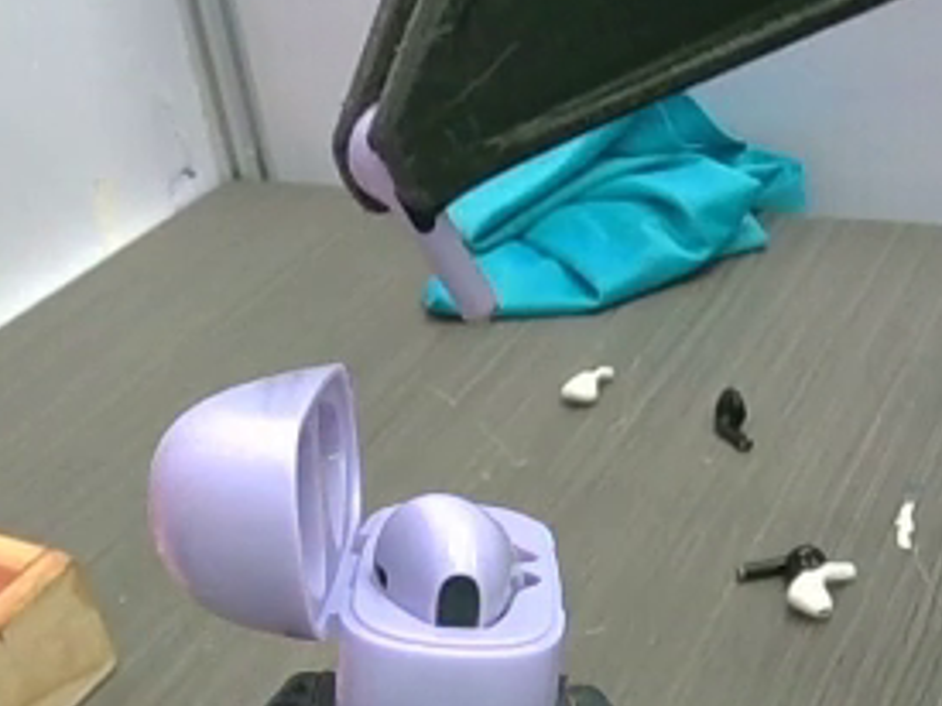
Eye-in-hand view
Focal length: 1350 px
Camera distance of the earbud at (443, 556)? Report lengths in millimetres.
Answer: 118 millimetres
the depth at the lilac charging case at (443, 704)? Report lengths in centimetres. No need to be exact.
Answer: 11 centimetres
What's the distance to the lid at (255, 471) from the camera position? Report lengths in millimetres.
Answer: 117 millimetres
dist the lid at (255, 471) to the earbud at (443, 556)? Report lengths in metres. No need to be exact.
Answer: 0.02 metres
